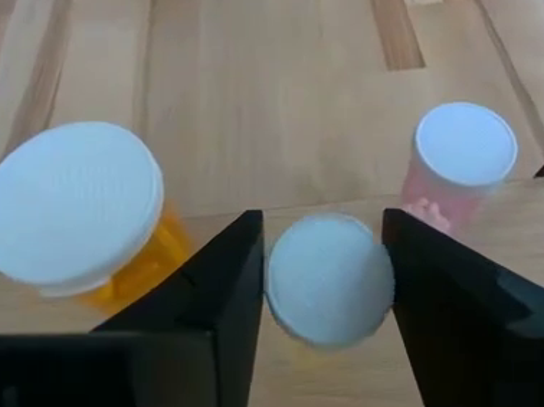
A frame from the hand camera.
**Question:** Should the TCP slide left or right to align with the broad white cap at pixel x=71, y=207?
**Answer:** Going by the photo, left.

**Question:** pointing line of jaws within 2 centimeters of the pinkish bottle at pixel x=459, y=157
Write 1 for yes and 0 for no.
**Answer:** 0

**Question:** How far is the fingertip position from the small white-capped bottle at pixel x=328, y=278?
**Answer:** I'd put it at 2 centimeters.

